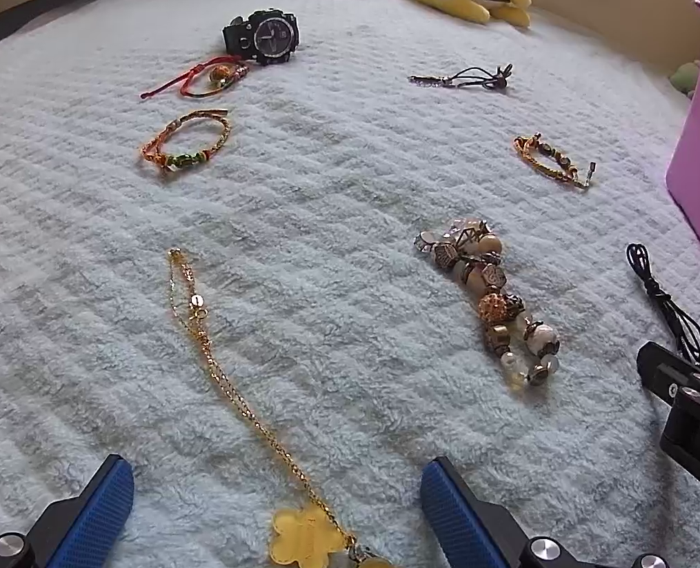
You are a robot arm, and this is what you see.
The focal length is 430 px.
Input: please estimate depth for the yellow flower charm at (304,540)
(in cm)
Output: 9.5 centimetres.
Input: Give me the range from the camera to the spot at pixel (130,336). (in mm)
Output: 132 millimetres.
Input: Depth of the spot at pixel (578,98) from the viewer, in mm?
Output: 393 millimetres.
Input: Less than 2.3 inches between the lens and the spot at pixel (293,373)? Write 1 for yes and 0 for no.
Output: 0
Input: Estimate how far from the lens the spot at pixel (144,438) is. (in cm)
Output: 10.8 centimetres.
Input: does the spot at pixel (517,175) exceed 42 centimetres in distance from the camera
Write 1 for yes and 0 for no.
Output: 0
